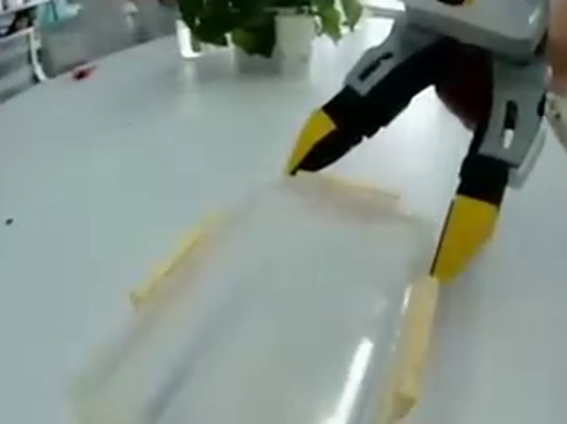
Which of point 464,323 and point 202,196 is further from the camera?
point 202,196

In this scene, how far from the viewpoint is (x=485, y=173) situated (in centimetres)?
15.7

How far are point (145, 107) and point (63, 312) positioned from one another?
1.360 ft

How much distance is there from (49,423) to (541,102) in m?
0.309

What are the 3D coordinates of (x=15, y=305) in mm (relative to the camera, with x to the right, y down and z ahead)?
(-202, 66, 228)

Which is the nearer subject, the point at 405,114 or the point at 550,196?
the point at 550,196

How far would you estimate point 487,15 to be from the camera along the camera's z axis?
140 mm

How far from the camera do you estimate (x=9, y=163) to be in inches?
17.28

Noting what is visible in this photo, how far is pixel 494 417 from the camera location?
0.548 ft

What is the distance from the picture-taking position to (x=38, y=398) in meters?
0.170

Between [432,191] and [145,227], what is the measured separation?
0.269 metres

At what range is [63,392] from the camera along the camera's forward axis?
0.576ft

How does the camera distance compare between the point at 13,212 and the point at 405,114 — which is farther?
the point at 405,114

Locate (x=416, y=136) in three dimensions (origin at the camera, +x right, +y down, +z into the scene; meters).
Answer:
(0.170, -0.099, 0.459)

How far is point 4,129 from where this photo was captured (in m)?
0.575

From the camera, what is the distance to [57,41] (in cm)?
208.7

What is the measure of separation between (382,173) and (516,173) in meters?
0.226

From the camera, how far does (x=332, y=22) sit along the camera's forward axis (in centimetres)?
72.2

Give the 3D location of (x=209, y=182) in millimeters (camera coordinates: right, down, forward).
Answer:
(-71, -29, 362)

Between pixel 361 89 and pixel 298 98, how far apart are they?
366 mm

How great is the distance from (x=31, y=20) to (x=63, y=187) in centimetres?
397.9

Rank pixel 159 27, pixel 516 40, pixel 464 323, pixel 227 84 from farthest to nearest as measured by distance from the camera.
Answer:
pixel 159 27 > pixel 227 84 > pixel 464 323 > pixel 516 40

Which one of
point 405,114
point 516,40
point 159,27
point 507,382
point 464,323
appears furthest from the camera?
point 159,27
